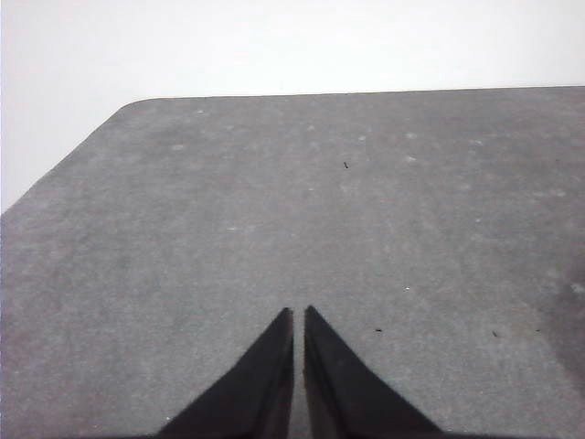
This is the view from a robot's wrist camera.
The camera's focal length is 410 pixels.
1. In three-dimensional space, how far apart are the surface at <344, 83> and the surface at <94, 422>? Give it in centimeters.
61 cm
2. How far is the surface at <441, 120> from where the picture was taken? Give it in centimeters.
59 cm
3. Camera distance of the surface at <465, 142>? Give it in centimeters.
52 cm
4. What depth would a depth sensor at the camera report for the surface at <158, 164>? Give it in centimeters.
49 cm
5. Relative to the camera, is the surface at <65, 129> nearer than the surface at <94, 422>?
no
